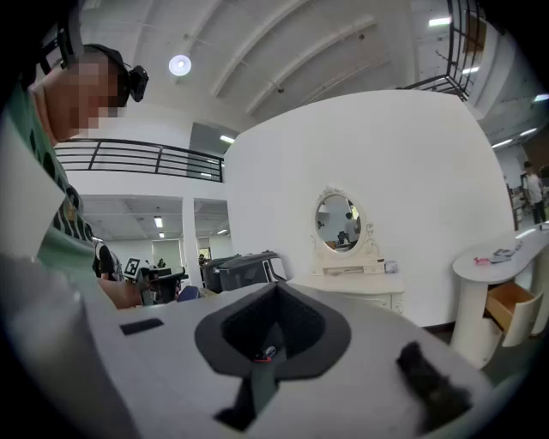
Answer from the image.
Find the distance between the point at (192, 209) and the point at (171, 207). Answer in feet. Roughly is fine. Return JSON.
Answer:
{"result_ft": 4}
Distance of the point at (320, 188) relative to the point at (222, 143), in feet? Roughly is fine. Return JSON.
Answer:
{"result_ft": 15}
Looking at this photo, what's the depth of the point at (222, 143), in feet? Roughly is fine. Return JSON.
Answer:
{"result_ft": 14}
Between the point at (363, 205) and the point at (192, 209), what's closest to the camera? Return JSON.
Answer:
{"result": "point at (363, 205)"}
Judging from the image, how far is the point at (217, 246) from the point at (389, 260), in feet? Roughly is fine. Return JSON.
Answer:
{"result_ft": 23}
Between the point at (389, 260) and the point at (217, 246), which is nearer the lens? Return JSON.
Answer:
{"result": "point at (389, 260)"}
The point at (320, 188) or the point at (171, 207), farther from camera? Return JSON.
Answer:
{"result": "point at (171, 207)"}
